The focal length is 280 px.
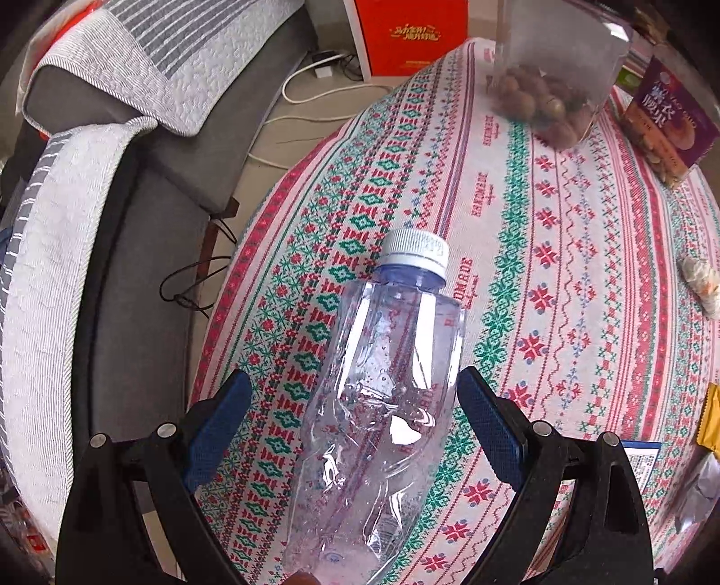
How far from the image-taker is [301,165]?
20.2 cm

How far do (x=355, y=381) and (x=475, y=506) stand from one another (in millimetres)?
109

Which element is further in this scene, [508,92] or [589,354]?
[508,92]

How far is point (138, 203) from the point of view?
0.979 ft

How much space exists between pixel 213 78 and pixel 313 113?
0.967ft

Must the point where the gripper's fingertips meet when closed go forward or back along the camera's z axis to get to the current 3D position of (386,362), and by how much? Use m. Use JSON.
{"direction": "back", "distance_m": 0.027}

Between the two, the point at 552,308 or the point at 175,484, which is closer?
the point at 175,484

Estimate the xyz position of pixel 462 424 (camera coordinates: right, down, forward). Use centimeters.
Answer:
(5.7, 6.7, 12.7)

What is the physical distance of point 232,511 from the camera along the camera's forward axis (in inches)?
5.27

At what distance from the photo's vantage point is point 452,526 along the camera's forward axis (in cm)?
11.0

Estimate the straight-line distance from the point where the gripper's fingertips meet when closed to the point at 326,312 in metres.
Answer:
0.04

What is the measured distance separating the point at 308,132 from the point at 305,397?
1.998 ft

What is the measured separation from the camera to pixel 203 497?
0.448ft

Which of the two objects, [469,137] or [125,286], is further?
[125,286]

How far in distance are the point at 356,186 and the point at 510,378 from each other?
15.6 cm

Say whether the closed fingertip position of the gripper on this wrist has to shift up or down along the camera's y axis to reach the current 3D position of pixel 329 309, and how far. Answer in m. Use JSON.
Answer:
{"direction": "up", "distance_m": 0.028}

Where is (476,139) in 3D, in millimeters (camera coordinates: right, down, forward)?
(96, -124, 176)

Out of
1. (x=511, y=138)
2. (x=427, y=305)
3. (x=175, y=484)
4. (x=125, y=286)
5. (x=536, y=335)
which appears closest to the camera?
(x=175, y=484)

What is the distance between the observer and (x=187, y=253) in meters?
0.43

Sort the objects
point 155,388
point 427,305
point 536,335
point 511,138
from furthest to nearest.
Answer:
point 155,388 > point 511,138 > point 536,335 > point 427,305

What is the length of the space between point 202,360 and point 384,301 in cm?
13.3

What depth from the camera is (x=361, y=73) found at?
56.9 cm

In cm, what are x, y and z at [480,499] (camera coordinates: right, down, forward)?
(7.0, 11.3, 11.2)

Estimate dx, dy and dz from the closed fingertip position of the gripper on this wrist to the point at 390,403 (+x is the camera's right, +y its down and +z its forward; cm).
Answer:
(1.4, 0.6, -2.9)

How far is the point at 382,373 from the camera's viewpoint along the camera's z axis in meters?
0.10

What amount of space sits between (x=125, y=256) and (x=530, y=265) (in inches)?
17.87

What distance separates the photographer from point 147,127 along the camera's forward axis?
22.2 cm
